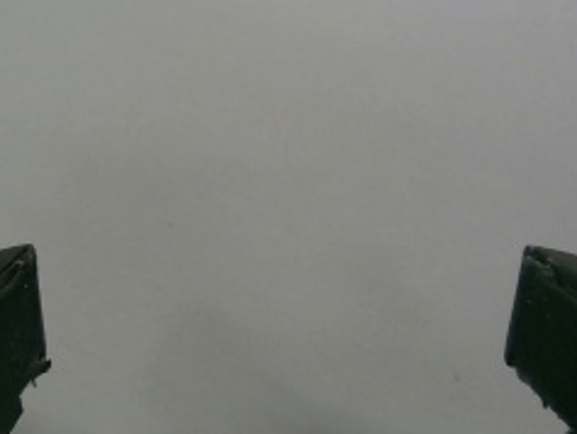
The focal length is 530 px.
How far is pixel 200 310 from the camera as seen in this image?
143 millimetres

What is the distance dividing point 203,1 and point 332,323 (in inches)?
6.29

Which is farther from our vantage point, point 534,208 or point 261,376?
point 534,208

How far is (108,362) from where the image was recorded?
12.9 cm

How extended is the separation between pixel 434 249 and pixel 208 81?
0.336ft

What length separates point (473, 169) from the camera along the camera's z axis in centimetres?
19.9

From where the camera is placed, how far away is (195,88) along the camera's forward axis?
19.8 cm

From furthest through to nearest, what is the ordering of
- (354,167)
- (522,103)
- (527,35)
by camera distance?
(527,35) > (522,103) > (354,167)

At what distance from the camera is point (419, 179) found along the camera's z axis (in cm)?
19.0

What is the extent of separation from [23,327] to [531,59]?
0.245 metres

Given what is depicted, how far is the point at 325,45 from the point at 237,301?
13.0 centimetres

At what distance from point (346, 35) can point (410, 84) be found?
0.122ft

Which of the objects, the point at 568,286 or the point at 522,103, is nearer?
the point at 568,286

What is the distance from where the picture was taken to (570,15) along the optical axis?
28.6 cm

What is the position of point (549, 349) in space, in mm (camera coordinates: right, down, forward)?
(41, 21, 87)

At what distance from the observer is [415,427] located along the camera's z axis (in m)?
0.136

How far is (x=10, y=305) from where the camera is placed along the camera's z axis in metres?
0.075

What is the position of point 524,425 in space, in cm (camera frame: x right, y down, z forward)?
(6.1, 5.4, 14.3)

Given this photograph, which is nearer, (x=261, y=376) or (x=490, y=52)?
(x=261, y=376)

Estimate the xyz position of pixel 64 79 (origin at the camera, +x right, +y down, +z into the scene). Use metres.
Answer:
(-0.082, -0.050, 0.187)

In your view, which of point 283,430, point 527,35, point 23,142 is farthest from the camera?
point 527,35

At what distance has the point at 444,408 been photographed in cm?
14.1

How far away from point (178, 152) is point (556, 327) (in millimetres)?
126
